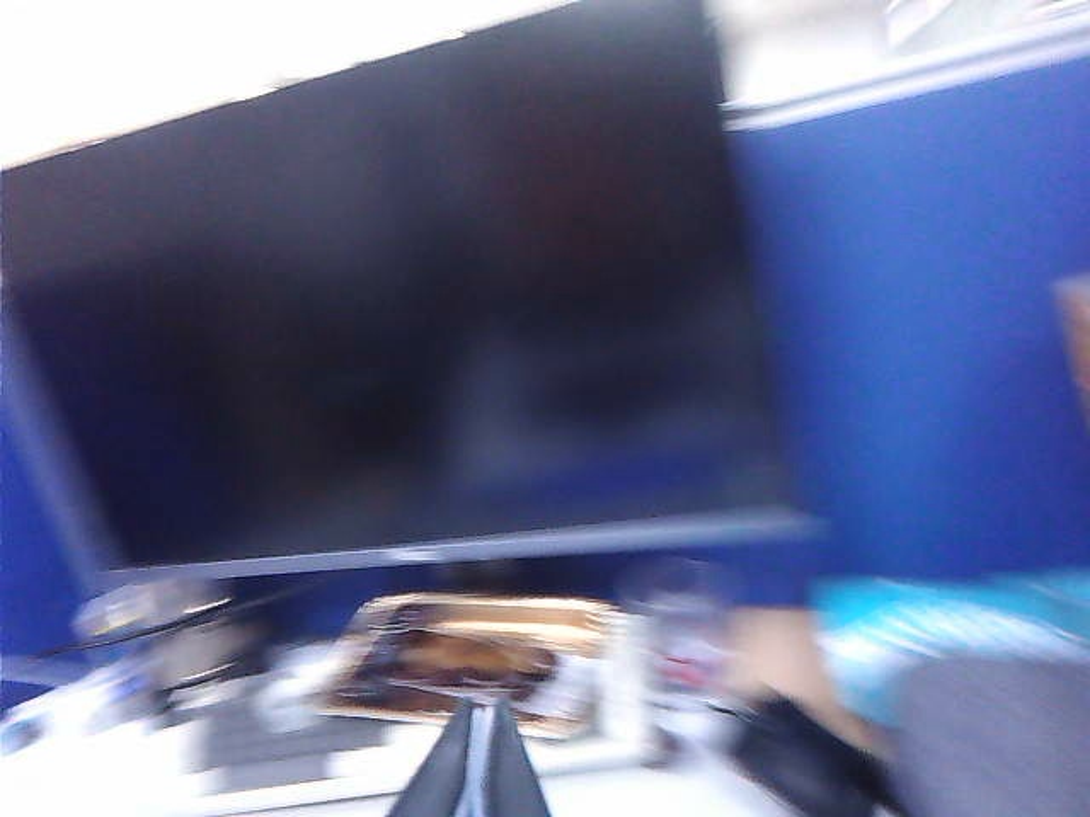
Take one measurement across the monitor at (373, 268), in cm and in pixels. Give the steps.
Actual size ≈ 36.0 cm
Opposite edges: (339, 74), (426, 560)
Apparent size = √((426 - 339)² + (560 - 74)²) = 494 px
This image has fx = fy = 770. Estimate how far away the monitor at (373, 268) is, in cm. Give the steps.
Distance from the camera = focal length · actual size / apparent size = 770 · 36.0 / 494 = 56.1 cm
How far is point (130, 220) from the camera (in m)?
0.582
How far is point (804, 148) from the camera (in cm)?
56.6
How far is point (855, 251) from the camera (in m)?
0.578
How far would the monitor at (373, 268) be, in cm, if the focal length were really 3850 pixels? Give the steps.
Distance from the camera = focal length · actual size / apparent size = 3850 · 36.0 / 494 = 280.6 cm
